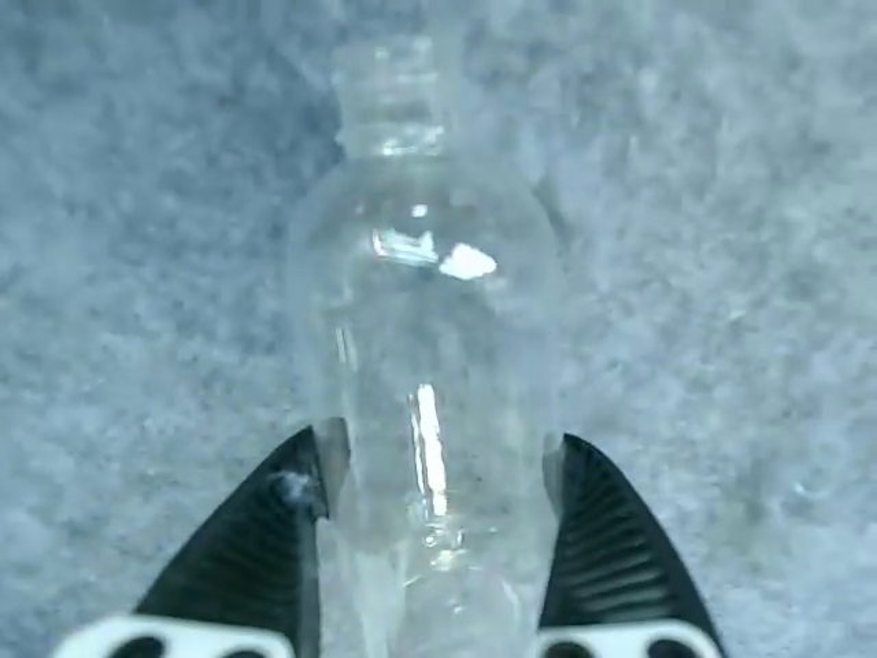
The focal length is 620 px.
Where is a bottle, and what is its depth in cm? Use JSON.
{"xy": [425, 247], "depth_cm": 10.6}
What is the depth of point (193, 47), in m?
0.101
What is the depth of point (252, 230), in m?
0.114
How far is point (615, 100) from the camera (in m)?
0.103
